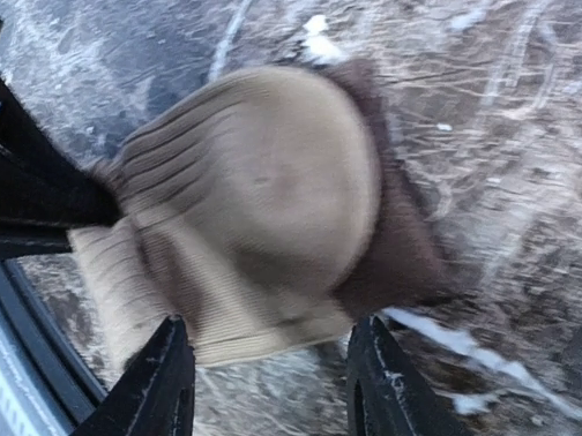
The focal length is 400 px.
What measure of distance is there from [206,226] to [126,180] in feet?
0.13

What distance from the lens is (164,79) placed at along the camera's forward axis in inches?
5.70

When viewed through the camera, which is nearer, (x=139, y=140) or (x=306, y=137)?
(x=306, y=137)

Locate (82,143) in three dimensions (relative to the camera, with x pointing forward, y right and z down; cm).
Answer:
(16.8, -9.9, -3.5)

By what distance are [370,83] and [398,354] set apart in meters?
0.08

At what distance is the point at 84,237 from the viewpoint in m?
0.12

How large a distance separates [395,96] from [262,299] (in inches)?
2.75

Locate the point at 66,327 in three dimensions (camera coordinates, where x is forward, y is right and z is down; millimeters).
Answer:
(173, -112, 57)

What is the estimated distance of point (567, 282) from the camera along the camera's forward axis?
8.5 centimetres

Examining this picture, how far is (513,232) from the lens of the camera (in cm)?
9.2

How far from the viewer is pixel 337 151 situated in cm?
10.7

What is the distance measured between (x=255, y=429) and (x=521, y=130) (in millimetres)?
125

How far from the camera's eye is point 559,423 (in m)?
0.08

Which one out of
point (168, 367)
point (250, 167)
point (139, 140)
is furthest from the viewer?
point (139, 140)

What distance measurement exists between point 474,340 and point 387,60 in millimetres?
82

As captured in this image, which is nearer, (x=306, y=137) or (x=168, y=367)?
(x=168, y=367)

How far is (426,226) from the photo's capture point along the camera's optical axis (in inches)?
4.03

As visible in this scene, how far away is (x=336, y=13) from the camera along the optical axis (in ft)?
0.37

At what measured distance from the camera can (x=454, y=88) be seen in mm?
99

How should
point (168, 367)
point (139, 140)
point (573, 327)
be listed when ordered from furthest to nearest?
point (139, 140)
point (573, 327)
point (168, 367)

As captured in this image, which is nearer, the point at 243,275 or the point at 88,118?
the point at 243,275

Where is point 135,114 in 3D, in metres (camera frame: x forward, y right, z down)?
(0.151, -0.064, -0.043)

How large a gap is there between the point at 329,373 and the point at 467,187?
66mm
